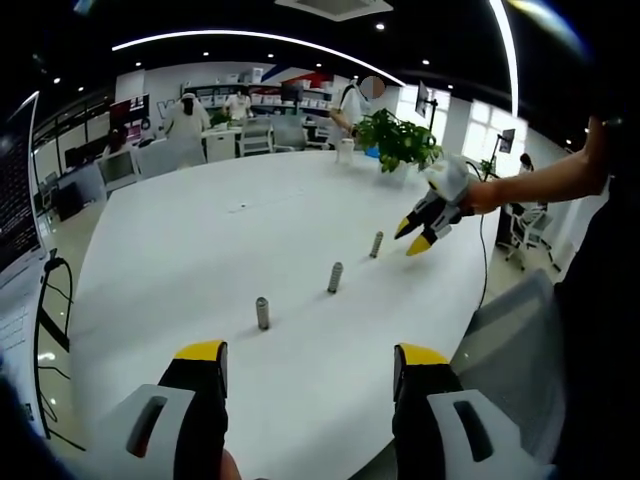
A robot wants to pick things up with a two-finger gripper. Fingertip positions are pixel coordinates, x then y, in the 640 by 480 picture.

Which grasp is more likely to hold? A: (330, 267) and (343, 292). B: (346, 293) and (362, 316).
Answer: A

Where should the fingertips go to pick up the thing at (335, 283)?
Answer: [[330, 269], [342, 289]]

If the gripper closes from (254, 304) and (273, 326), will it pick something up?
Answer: Yes

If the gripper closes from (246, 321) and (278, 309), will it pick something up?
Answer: Yes

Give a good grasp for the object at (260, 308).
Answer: [[249, 317], [277, 314]]

